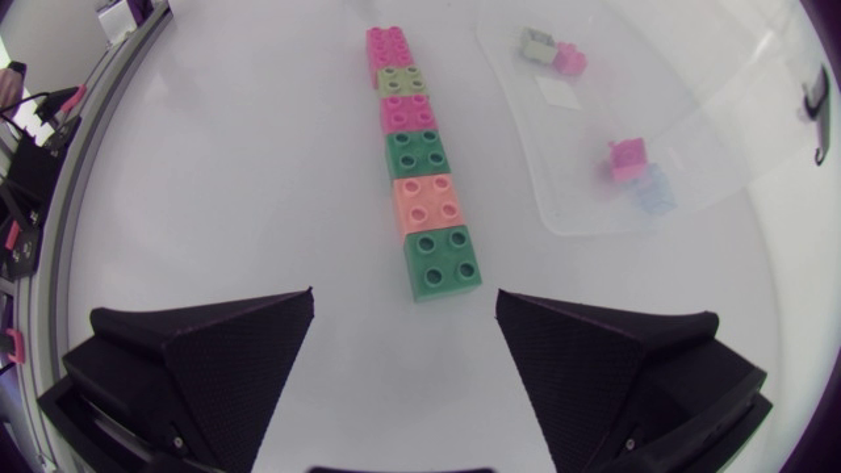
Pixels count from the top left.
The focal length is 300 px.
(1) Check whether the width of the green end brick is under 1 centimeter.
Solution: no
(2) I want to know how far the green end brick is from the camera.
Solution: 14.1 centimeters
